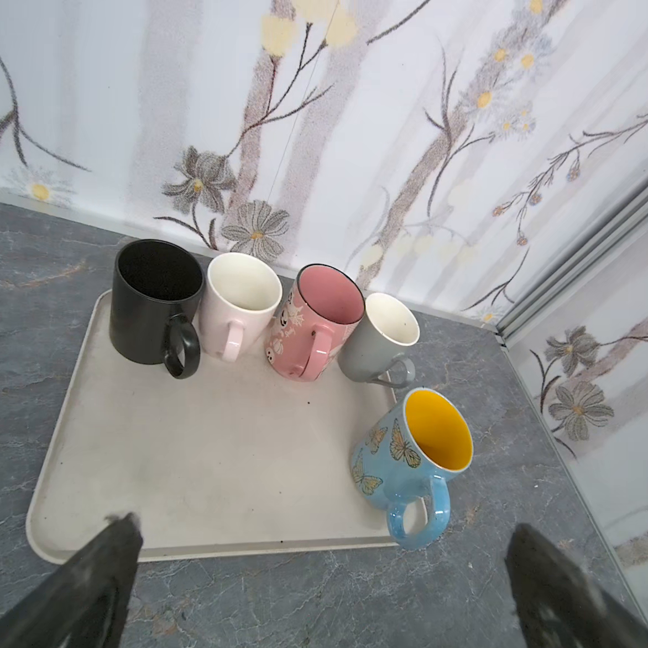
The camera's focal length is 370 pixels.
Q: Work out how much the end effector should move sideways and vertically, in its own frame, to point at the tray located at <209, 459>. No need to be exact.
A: 11 centimeters to the left and 19 centimeters down
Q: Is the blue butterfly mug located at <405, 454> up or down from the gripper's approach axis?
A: down
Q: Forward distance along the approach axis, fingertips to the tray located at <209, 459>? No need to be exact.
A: approx. 21 centimeters
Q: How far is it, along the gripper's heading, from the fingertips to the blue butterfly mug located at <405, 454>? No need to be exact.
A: approx. 20 centimeters
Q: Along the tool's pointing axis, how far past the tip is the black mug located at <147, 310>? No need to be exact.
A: approx. 25 centimeters
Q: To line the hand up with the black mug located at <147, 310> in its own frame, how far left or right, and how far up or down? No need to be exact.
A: 16 centimeters to the left and 5 centimeters down
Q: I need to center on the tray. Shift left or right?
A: left
